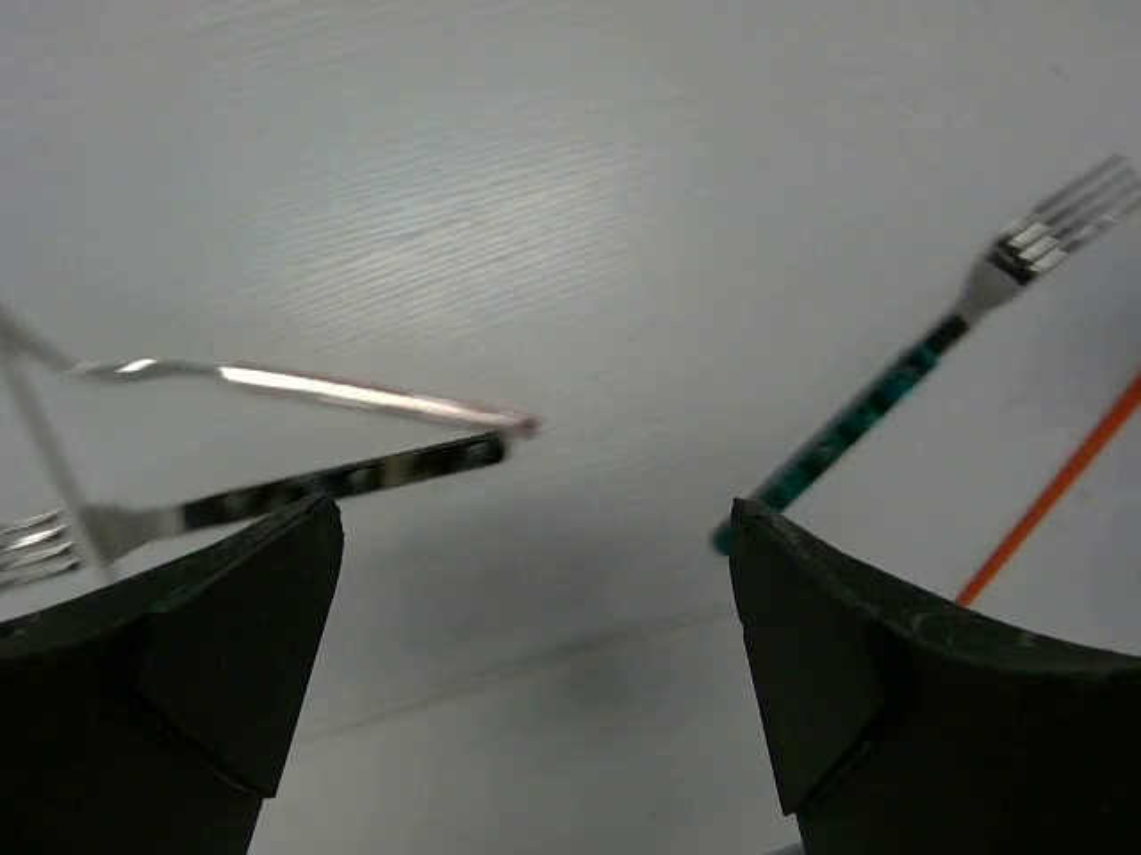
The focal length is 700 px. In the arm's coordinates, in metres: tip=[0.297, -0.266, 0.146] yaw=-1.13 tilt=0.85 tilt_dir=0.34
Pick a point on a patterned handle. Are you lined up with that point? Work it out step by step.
Patterned handle: pixel (410, 467)
Spot straight below the gripper: (508, 461)
Error right in the image ~ -0.039 m
Error up in the image ~ -0.003 m
Image right, in the arm's axes = (cos(yaw), sin(yaw)) = (cos(-1.13), sin(-1.13)) = (0.427, -0.904)
Image up, in the arm's axes = (-sin(yaw), cos(yaw)) = (0.904, 0.427)
Move = error right * image right + error up * image up = -0.039 * (0.427, -0.904) + (-0.003) * (0.904, 0.427) = (-0.019, 0.034) m
Target = tip + move = (0.297, -0.266) + (-0.019, 0.034) = (0.278, -0.232) m
Length of the move = sqrt((-0.019)**2 + 0.034**2) = 0.039 m
Lined up (within 0.02 m)? 0.039 >= 0.02, so no
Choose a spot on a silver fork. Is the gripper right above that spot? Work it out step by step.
Silver fork: pixel (41, 547)
Spot straight below the gripper: (508, 461)
Error right in the image ~ -0.182 m
Error up in the image ~ -0.034 m
Image right, in the arm's axes = (cos(yaw), sin(yaw)) = (cos(-1.13), sin(-1.13)) = (0.427, -0.904)
Image up, in the arm's axes = (-sin(yaw), cos(yaw)) = (0.904, 0.427)
Move = error right * image right + error up * image up = -0.182 * (0.427, -0.904) + (-0.034) * (0.904, 0.427) = (-0.108, 0.150) m
Target = tip + move = (0.297, -0.266) + (-0.108, 0.150) = (0.189, -0.116) m
Length of the move = sqrt((-0.108)**2 + 0.150**2) = 0.185 m
Lined up (within 0.02 m)? 0.185 >= 0.02, so no
